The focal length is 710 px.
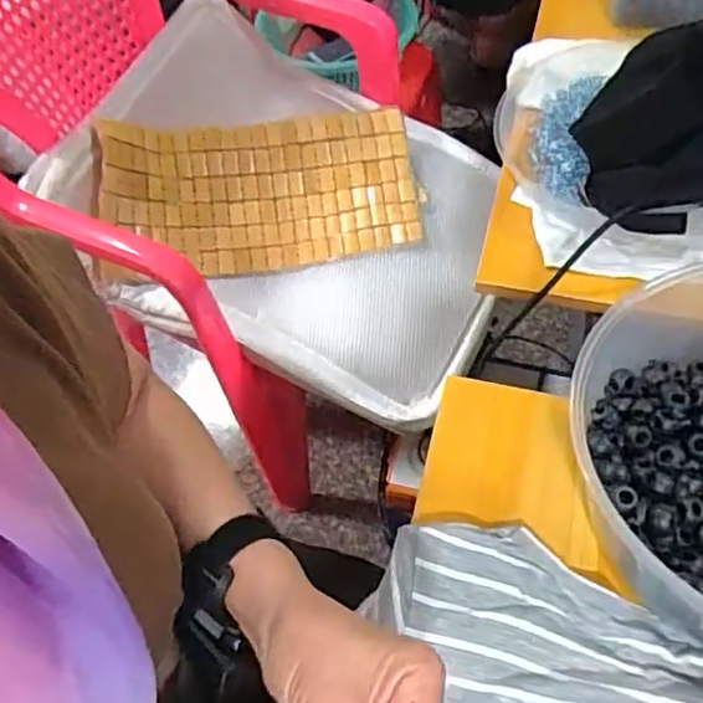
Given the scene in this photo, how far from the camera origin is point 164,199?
2.725 ft

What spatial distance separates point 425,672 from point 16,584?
178 mm

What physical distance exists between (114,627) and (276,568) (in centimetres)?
12.2

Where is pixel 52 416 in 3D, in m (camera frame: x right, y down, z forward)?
(-0.131, 0.029, 0.313)

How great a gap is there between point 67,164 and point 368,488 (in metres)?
0.586

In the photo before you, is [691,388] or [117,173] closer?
[691,388]

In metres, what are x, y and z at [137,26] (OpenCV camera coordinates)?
(-0.265, -0.402, 0.886)

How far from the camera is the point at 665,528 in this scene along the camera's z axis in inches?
14.45

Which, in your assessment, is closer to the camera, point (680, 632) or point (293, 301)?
point (680, 632)

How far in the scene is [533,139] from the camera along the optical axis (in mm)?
675

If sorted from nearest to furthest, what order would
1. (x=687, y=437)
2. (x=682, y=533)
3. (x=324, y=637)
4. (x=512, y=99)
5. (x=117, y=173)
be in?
(x=324, y=637) < (x=682, y=533) < (x=687, y=437) < (x=512, y=99) < (x=117, y=173)

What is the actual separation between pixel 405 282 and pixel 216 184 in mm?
255

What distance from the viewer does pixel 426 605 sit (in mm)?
416

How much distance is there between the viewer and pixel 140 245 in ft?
2.181

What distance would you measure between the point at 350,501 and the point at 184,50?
2.183 feet

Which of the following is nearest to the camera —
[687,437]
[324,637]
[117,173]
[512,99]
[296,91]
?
[324,637]

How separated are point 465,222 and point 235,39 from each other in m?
0.391

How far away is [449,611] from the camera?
0.414m

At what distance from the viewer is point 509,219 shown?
649 millimetres

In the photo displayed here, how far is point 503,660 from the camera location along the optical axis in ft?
1.302

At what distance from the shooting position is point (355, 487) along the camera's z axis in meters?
1.046

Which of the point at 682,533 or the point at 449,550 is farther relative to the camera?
the point at 449,550

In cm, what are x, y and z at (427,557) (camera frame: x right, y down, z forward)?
(4.6, 12.4, 43.0)
